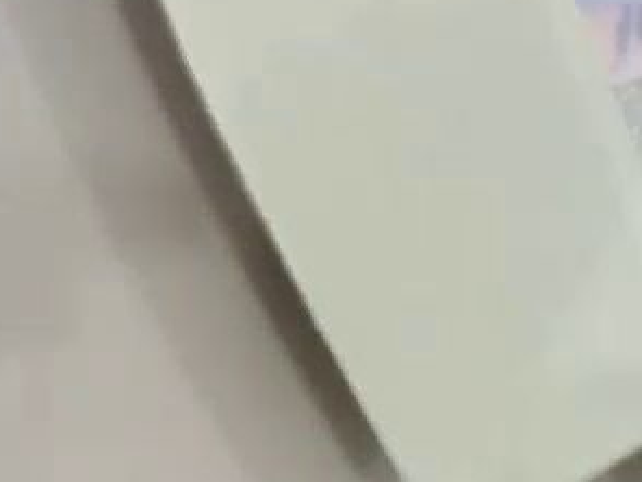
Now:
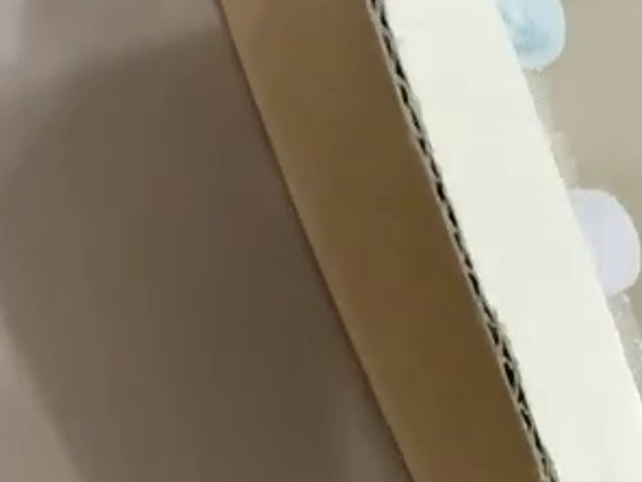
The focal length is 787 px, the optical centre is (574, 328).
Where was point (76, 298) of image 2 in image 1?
[144, 161]
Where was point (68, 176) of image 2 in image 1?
[137, 74]
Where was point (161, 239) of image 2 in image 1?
hidden
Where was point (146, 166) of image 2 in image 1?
hidden
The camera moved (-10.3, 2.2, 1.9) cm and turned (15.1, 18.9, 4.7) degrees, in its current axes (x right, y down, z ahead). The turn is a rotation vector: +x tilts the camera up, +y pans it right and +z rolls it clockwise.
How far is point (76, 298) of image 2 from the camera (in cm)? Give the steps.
Same point in image 1: (144, 161)
Lens distortion: too large to triangulate
Depth by eye ~ 17.0 cm
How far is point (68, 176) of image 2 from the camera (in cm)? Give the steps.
Same point in image 1: (137, 74)
Lens distortion: too large to triangulate
Depth by eye ~ 17.3 cm
